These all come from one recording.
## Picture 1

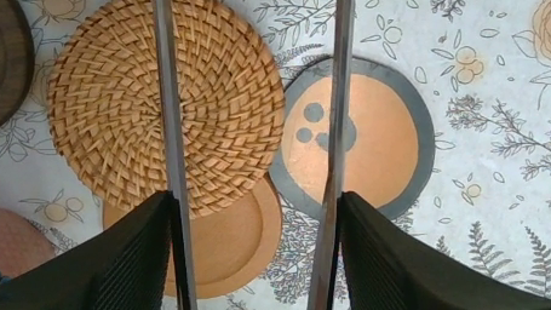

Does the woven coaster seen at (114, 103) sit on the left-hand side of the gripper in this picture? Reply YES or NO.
YES

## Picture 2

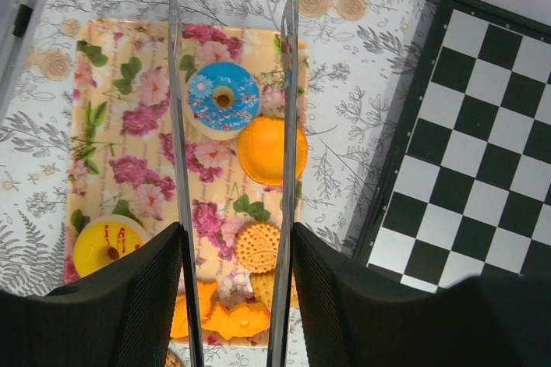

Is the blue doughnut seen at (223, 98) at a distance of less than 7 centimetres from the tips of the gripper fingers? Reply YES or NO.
NO

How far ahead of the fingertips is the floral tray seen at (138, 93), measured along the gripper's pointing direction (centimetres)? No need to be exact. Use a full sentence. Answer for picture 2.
Counting only the direction the gripper points, the floral tray seen at (138, 93) is ahead of the jaw tips by 19 centimetres.

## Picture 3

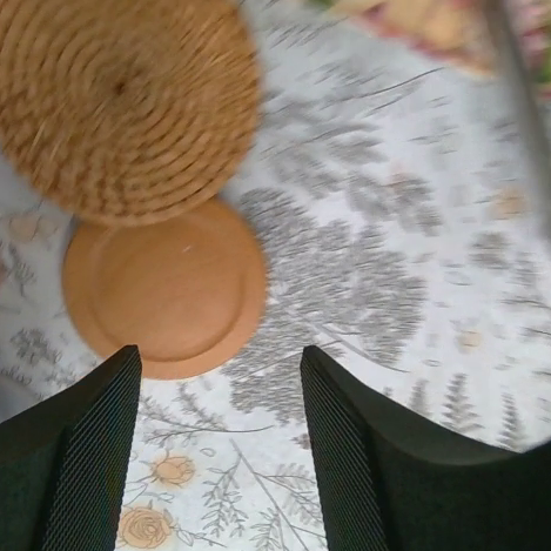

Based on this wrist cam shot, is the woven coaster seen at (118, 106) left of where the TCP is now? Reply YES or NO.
YES

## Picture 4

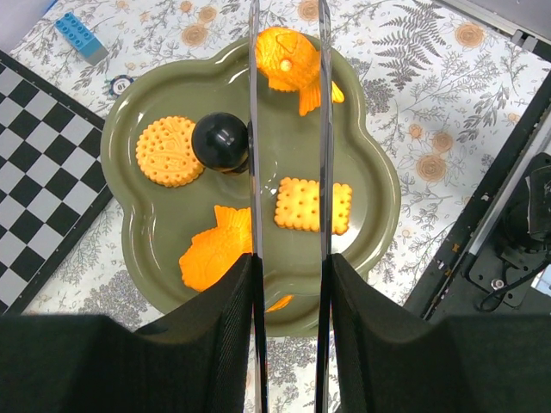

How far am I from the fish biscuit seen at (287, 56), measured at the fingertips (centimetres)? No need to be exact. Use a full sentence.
The distance from the fingertips to the fish biscuit seen at (287, 56) is 10 centimetres.

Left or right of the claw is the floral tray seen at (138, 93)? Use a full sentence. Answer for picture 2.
The side of the gripper that the floral tray seen at (138, 93) is on is the left.

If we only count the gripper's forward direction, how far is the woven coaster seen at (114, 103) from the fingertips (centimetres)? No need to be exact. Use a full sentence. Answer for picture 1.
Projected onto the approach axis, the distance from the fingertips to the woven coaster seen at (114, 103) comes to 8 centimetres.

